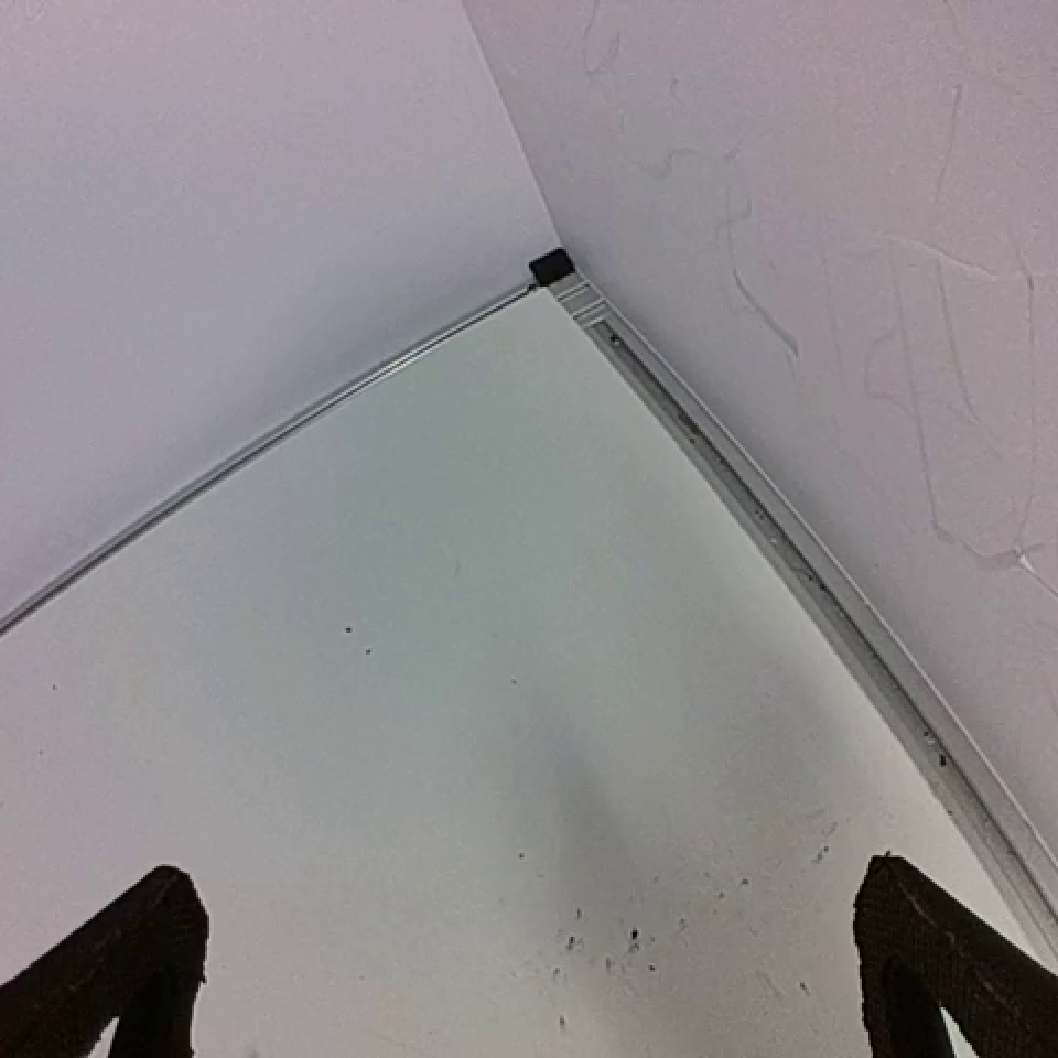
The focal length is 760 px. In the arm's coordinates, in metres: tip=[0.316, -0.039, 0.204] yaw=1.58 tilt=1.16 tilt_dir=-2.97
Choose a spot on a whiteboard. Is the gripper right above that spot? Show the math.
Whiteboard: at (505, 761)
Where the gripper would land: (727, 985)
Gap right in the image ≈ -0.090 m
Gap up in the image ≈ 0.109 m
Image right, in the arm's axes = (cos(yaw), sin(yaw)) = (cos(1.58), sin(1.58)) = (-0.009, 1.000)
Image up, in the arm's axes = (-sin(yaw), cos(yaw)) = (-1.000, -0.009)
Move = gap right · image right + gap up · image up = -0.090 · (-0.009, 1.000) + 0.109 · (-1.000, -0.009) = (-0.108, -0.091) m
Target = tip + move = (0.316, -0.039) + (-0.108, -0.091) = (0.208, -0.130) m
Distance to move = √((-0.108)² + (-0.091)²) = 0.141 m
Lined up (within 0.02 m)? 0.141 ≥ 0.02, so no
